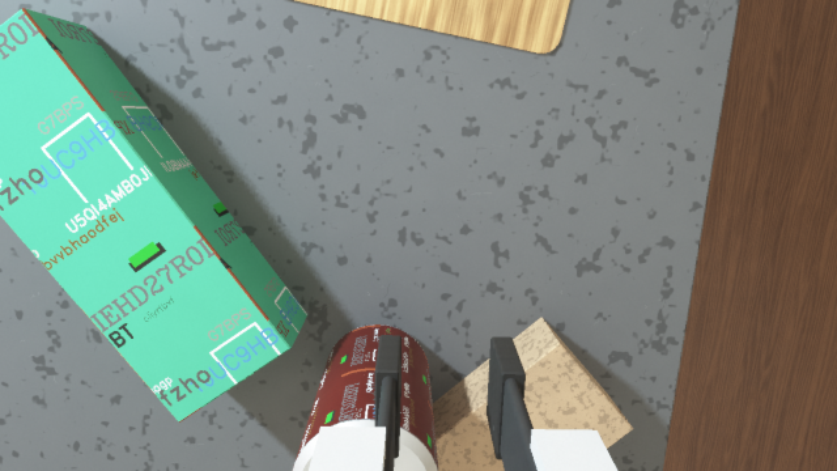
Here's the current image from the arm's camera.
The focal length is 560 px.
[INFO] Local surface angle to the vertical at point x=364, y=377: 0 degrees
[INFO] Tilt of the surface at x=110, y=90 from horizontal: 90 degrees
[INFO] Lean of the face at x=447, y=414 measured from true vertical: 0 degrees
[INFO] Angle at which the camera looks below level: 78 degrees
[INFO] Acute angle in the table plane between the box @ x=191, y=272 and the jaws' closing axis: 55 degrees
